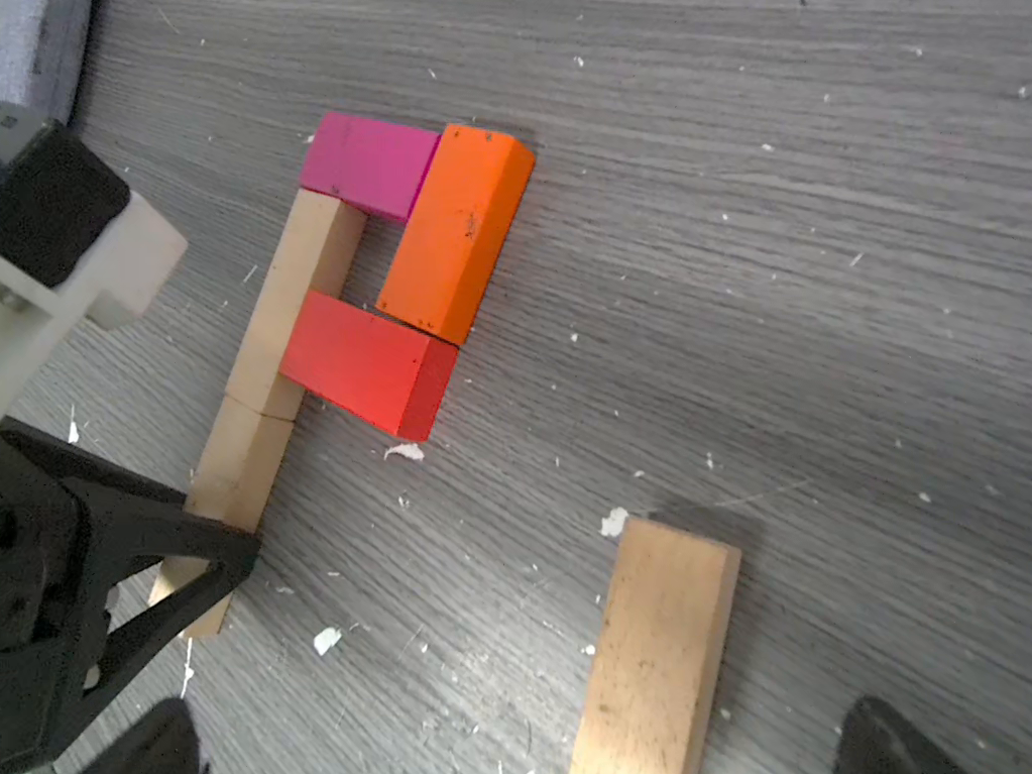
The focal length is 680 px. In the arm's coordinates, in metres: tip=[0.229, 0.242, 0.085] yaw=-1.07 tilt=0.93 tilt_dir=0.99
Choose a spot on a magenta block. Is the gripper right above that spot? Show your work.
Magenta block: at (367, 162)
Where the gripper would land: (683, 680)
Offset right in the image: about -0.101 m
Offset up in the image: about 0.145 m
Image right, in the arm's axes = (cos(yaw), sin(yaw)) = (cos(-1.07), sin(-1.07)) = (0.480, -0.877)
Image up, in the arm's axes = (-sin(yaw), cos(yaw)) = (0.877, 0.480)
Move = offset right * image right + offset up * image up = -0.101 * (0.480, -0.877) + 0.145 * (0.877, 0.480) = (0.079, 0.158) m
Goal = tip + move = (0.229, 0.242) + (0.079, 0.158) = (0.308, 0.400) m
Length of the move = sqrt(0.079^2 + 0.158^2) = 0.177 m
Lined up (within 0.02 m)? 0.177 >= 0.02, so no
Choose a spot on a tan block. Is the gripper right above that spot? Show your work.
Tan block: at (663, 633)
Where the gripper would land: (683, 680)
Offset right in the image: about -0.005 m
Offset up in the image: about 0.008 m
Image right, in the arm's axes = (cos(yaw), sin(yaw)) = (cos(-1.07), sin(-1.07)) = (0.480, -0.877)
Image up, in the arm's axes = (-sin(yaw), cos(yaw)) = (0.877, 0.480)
Move = offset right * image right + offset up * image up = -0.005 * (0.480, -0.877) + 0.008 * (0.877, 0.480) = (0.005, 0.008) m
Goal = tip + move = (0.229, 0.242) + (0.005, 0.008) = (0.234, 0.250) m
Length of the move = sqrt(0.005^2 + 0.008^2) = 0.009 m
Lined up (within 0.02 m)? 0.009 < 0.02, so yes
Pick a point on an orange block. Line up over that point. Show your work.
Orange block: at (481, 162)
Where the gripper would land: (683, 680)
Offset right in the image: about -0.053 m
Offset up in the image: about 0.130 m
Image right, in the arm's axes = (cos(yaw), sin(yaw)) = (cos(-1.07), sin(-1.07)) = (0.480, -0.877)
Image up, in the arm's axes = (-sin(yaw), cos(yaw)) = (0.877, 0.480)
Move = offset right * image right + offset up * image up = -0.053 * (0.480, -0.877) + 0.130 * (0.877, 0.480) = (0.089, 0.109) m
Goal = tip + move = (0.229, 0.242) + (0.089, 0.109) = (0.318, 0.351) m
Length of the move = sqrt(0.089^2 + 0.109^2) = 0.141 m
Lined up before moving (within 0.02 m)? 0.141 >= 0.02, so no
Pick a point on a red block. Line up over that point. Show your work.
Red block: at (360, 359)
Where the gripper would land: (683, 680)
Offset right in the image: about -0.099 m
Offset up in the image: about 0.079 m
Image right, in the arm's axes = (cos(yaw), sin(yaw)) = (cos(-1.07), sin(-1.07)) = (0.480, -0.877)
Image up, in the arm's axes = (-sin(yaw), cos(yaw)) = (0.877, 0.480)
Move = offset right * image right + offset up * image up = -0.099 * (0.480, -0.877) + 0.079 * (0.877, 0.480) = (0.022, 0.125) m
Goal = tip + move = (0.229, 0.242) + (0.022, 0.125) = (0.251, 0.367) m
Length of the move = sqrt(0.022^2 + 0.125^2) = 0.127 m
Lined up before moving (within 0.02 m)? 0.127 >= 0.02, so no
